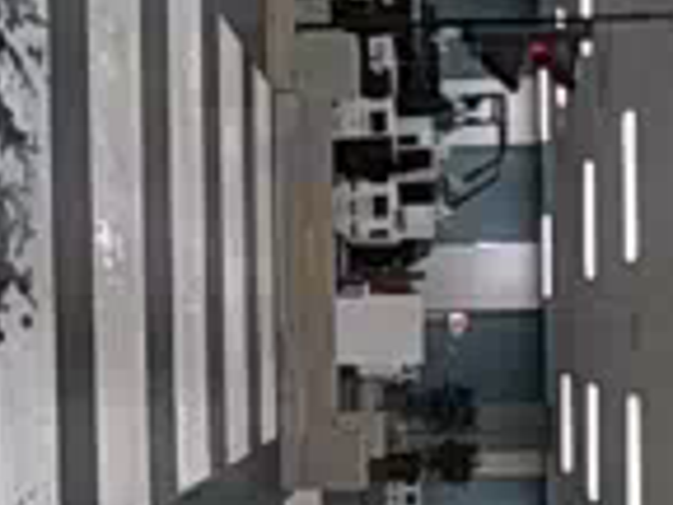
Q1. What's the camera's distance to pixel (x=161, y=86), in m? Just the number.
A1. 4.008

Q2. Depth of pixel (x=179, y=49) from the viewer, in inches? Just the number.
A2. 172.0

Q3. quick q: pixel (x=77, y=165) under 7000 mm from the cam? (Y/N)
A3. Y.

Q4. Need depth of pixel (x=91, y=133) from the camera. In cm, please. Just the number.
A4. 319.7

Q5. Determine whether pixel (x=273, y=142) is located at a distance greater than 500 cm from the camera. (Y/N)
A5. Y.

